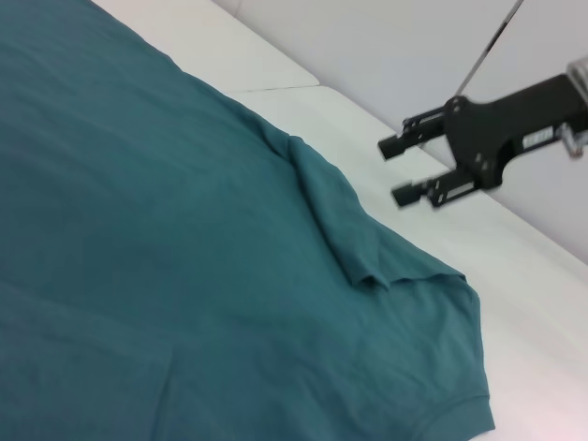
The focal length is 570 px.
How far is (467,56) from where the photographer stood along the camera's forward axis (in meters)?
0.762

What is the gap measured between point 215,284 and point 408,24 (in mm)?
560

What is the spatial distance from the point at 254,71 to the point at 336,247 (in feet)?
1.199

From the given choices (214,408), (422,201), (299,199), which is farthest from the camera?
(422,201)

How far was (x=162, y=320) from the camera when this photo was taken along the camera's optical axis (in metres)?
0.320

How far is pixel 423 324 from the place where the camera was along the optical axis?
44.8 centimetres

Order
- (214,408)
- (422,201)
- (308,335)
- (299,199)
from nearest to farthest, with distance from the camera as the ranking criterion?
(214,408), (308,335), (299,199), (422,201)

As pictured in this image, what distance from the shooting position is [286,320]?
1.221 feet

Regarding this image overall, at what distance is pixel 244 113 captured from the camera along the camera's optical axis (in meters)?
0.606

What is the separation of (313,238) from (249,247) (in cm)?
7.5

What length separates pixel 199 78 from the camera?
0.644 m

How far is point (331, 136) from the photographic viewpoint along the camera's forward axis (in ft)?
2.289

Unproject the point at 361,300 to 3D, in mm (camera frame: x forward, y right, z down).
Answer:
(435, 52, 61)

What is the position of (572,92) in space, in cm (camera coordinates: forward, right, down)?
(41.0, 19.6, -9.1)

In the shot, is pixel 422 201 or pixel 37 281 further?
pixel 422 201

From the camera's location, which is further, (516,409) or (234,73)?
(234,73)

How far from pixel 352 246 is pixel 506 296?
18.4 cm

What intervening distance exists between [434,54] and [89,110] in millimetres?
494

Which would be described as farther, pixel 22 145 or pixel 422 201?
pixel 422 201

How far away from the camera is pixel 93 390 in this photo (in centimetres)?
26.5

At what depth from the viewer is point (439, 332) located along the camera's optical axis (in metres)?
0.448

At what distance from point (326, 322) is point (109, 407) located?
0.552 ft

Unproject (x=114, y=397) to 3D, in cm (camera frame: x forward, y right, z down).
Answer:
(26.7, -8.4, 8.3)
